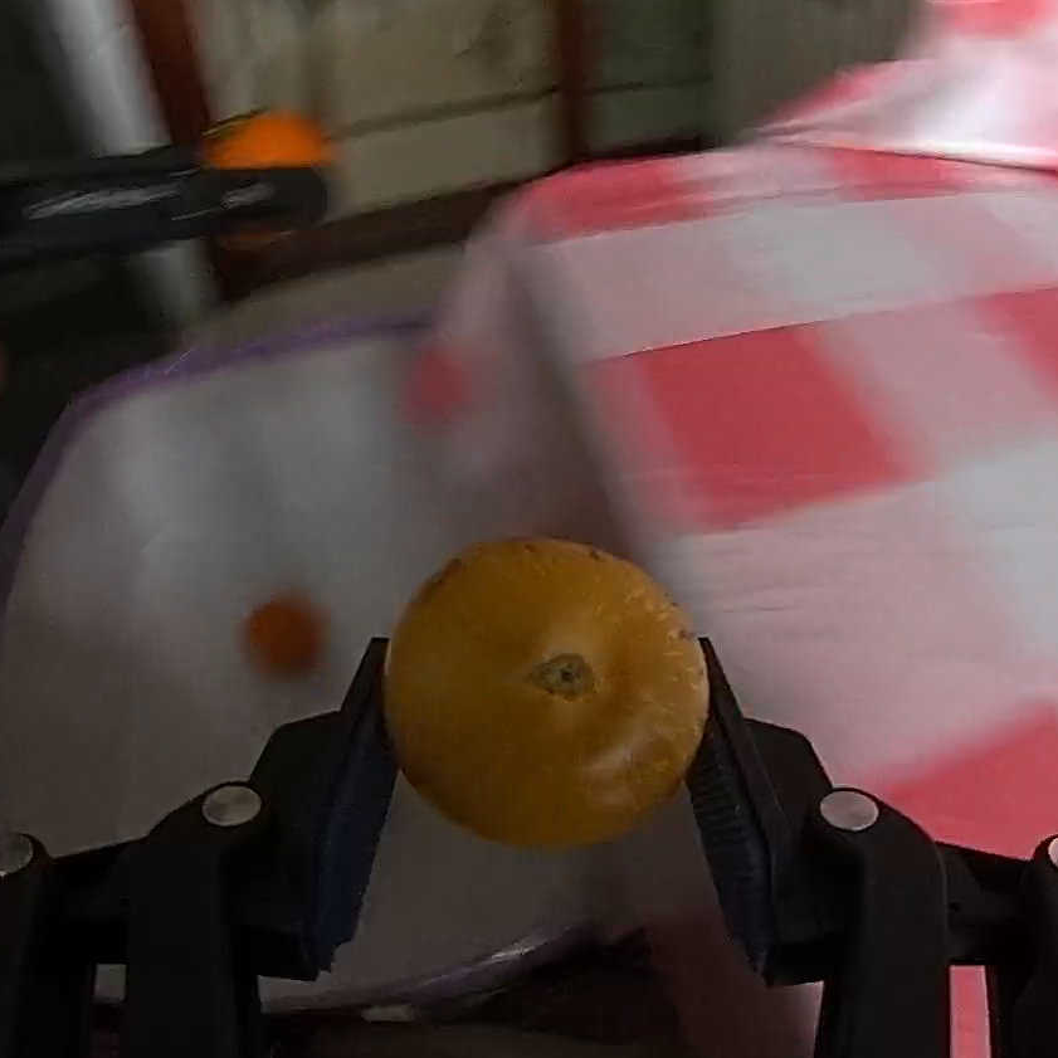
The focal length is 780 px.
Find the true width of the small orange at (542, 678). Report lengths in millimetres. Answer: 42
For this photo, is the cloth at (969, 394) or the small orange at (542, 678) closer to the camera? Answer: small orange
